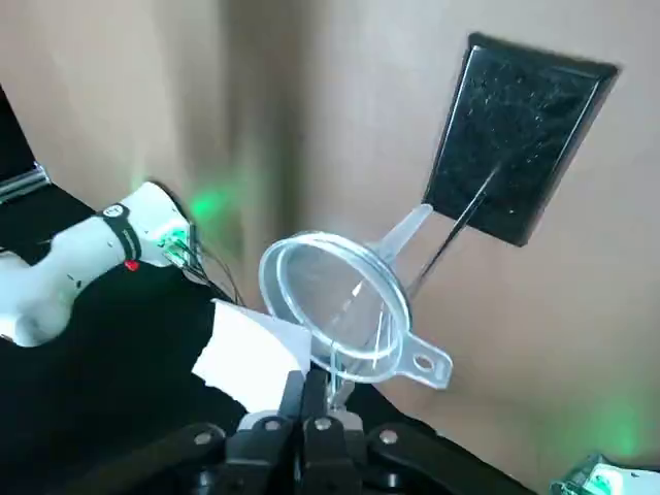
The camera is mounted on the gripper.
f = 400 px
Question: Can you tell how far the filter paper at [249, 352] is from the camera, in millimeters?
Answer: Around 178 mm.

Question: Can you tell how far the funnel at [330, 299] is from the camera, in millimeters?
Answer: Around 235 mm.

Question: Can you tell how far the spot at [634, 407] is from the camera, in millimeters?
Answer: Around 518 mm.

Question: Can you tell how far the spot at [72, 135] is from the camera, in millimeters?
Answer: Around 1019 mm.

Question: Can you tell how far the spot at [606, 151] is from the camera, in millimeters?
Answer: Around 385 mm.

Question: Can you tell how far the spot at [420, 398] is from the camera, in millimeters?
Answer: Around 772 mm.

